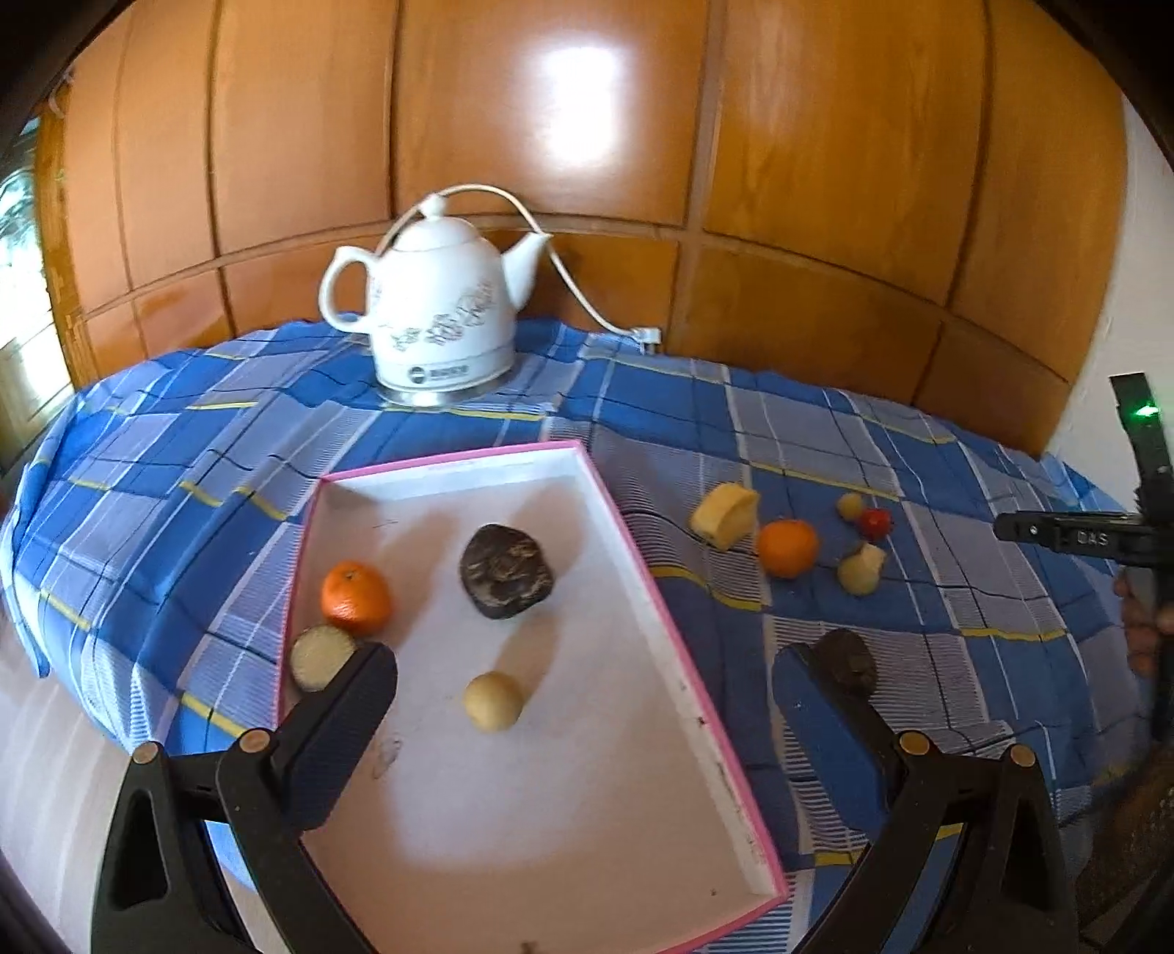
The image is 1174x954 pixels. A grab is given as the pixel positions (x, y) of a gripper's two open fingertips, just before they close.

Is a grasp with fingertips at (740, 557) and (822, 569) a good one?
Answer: Yes

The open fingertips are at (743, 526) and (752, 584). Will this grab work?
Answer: No

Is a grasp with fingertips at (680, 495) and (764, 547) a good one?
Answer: No

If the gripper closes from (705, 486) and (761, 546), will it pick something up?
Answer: No

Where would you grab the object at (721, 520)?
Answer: [[676, 523], [767, 512]]

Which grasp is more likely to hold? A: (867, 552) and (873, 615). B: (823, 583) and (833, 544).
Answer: A

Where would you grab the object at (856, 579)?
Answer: [[827, 554], [883, 600]]

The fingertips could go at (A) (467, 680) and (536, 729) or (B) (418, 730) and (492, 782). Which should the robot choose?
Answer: A

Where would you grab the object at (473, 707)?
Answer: [[446, 719], [545, 698]]

